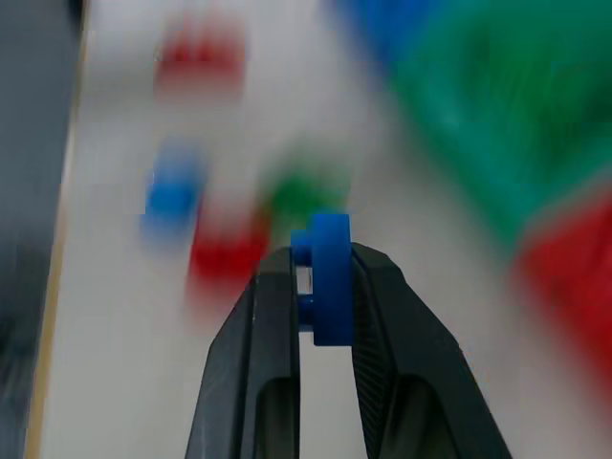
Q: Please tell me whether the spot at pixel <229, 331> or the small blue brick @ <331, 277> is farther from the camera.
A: Probably the small blue brick @ <331, 277>.
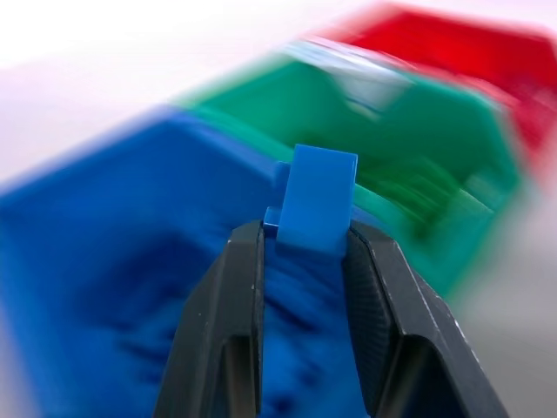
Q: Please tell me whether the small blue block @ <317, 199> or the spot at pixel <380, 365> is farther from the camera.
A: Probably the small blue block @ <317, 199>.
